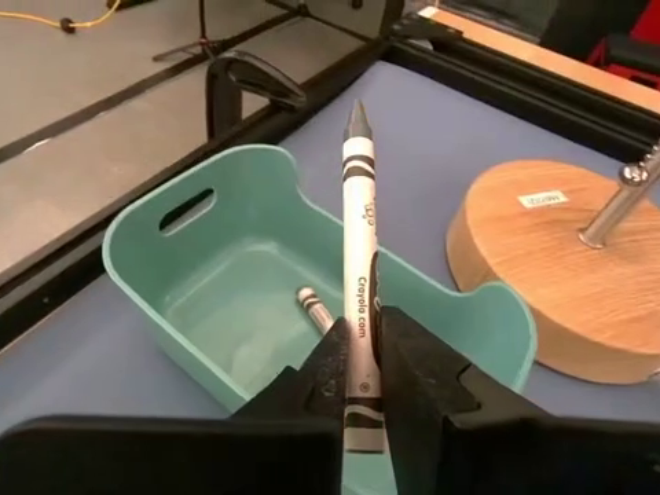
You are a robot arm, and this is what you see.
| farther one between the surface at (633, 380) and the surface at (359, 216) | the surface at (633, 380) |
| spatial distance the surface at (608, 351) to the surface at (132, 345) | 21.8 centimetres |
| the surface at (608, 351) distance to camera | 20.9 centimetres |
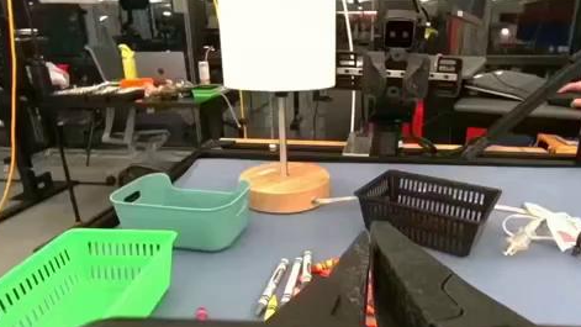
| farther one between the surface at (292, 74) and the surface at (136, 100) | the surface at (136, 100) |
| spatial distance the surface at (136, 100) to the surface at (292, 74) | 188.0 centimetres |
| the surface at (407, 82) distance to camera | 51.0 centimetres |
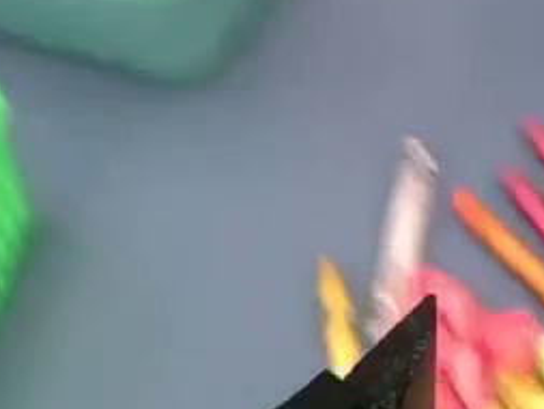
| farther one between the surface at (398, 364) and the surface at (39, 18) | the surface at (39, 18) |
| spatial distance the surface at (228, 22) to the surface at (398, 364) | 21.8 centimetres |
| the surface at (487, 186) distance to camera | 24.6 centimetres |
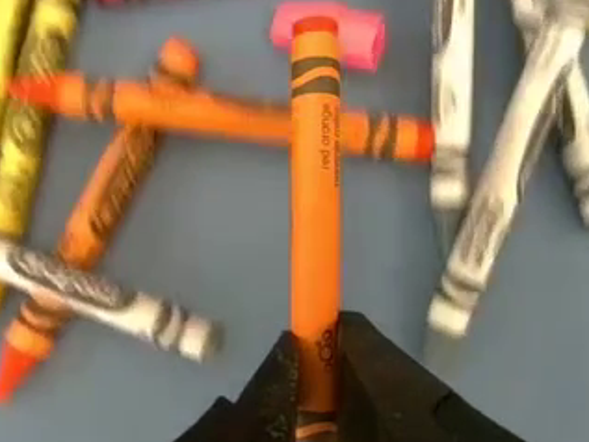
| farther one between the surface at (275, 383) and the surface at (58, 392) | the surface at (58, 392) |
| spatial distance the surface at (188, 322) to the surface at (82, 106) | 5.1 centimetres |
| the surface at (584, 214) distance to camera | 13.8 centimetres |
